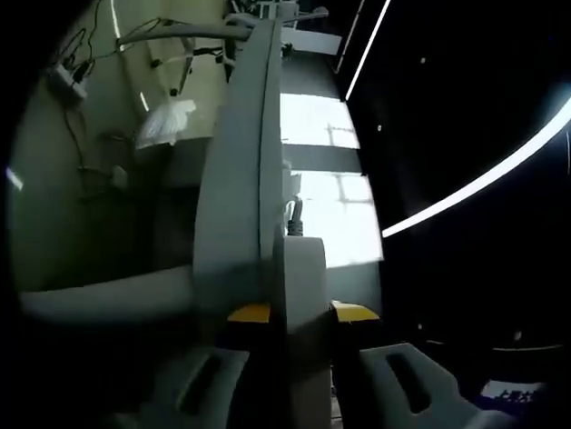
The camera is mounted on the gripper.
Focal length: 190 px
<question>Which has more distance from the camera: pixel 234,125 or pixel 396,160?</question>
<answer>pixel 396,160</answer>
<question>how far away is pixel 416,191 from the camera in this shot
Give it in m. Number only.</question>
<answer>2.33</answer>
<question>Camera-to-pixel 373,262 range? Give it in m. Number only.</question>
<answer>3.05</answer>
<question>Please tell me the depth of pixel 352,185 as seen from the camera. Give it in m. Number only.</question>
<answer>3.47</answer>
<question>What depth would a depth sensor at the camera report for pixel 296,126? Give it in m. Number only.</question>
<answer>3.80</answer>
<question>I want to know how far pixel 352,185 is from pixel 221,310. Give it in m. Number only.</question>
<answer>3.63</answer>
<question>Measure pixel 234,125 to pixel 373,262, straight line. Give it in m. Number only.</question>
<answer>3.40</answer>
